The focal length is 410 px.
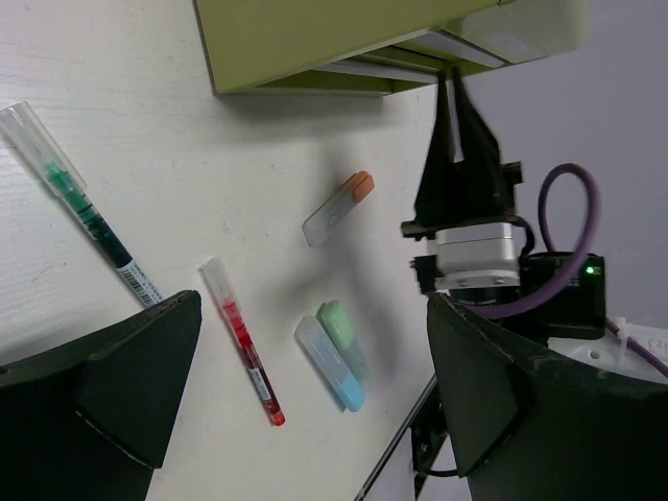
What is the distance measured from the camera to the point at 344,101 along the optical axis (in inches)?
16.17

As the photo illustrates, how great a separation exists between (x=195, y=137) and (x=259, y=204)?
68 mm

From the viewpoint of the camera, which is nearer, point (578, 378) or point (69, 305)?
point (578, 378)

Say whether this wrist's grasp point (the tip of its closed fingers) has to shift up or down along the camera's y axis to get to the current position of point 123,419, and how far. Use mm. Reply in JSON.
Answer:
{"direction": "down", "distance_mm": 22}

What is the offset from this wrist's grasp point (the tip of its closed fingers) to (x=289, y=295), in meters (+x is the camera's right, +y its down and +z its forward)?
(-0.024, 0.017, 0.182)

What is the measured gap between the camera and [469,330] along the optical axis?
0.341 ft

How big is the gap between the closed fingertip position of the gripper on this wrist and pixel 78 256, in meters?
0.123

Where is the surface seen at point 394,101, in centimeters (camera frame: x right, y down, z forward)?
(8.5, -19.2, 51.4)

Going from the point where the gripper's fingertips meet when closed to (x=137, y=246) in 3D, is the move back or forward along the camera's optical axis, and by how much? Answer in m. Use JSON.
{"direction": "forward", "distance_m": 0.071}

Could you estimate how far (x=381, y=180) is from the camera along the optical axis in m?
0.477

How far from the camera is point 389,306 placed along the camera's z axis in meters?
0.493

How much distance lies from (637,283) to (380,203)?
1.716 ft

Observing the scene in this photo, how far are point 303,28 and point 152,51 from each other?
8.6 cm

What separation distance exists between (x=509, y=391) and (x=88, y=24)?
240mm

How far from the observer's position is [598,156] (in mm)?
666

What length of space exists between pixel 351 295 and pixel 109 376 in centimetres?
33.5

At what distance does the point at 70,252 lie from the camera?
0.192 m

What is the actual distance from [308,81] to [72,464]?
306mm

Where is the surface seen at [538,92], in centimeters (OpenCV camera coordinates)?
(35.7, -27.3, 68.4)

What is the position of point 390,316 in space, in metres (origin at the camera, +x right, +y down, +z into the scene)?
(0.078, 0.075, 0.496)

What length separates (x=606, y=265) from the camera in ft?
2.296

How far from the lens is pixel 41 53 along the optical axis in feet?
0.598

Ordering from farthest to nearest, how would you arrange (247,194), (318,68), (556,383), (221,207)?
(247,194), (221,207), (318,68), (556,383)

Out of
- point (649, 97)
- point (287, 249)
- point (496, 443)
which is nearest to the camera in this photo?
point (496, 443)

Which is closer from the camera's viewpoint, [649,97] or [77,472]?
[77,472]

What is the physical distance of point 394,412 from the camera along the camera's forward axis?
502 mm

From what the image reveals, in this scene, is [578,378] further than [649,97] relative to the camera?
No
